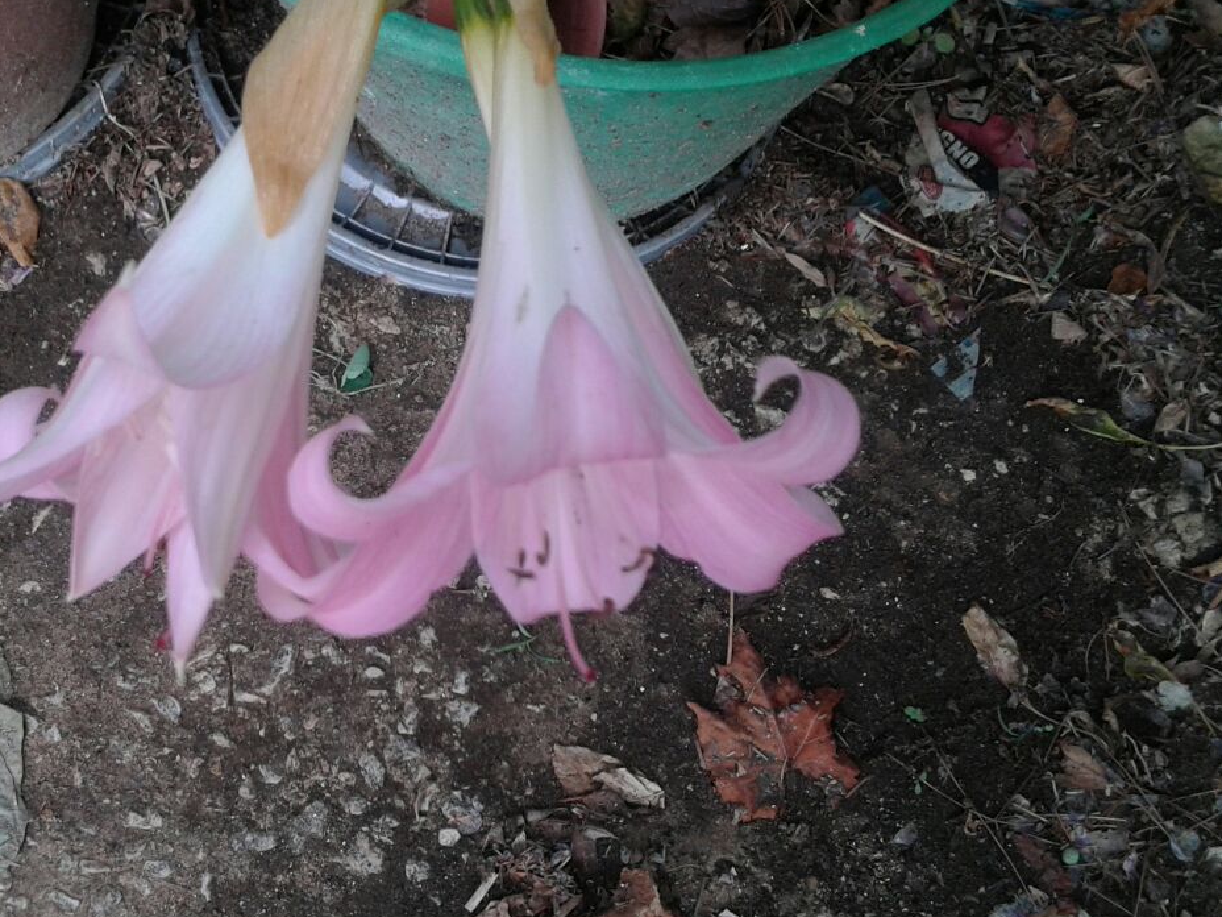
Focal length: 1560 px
| the flower cluster distance to camera | 0.221 metres. |
| the trumpet-shaped pink flower seen at column 212, row 326 camera depth | 0.232 metres. |
| estimated depth of the yellowish wilting petal seen at column 329, row 54 | 0.236 metres. |
| camera-to-point at column 167, row 297 distance | 0.234 metres. |
| depth at the point at column 582, row 431 | 0.212 metres. |
| line length the yellowish wilting petal seen at column 329, row 54 to the flower cluster seen at column 514, row 413 | 0.063 metres. |
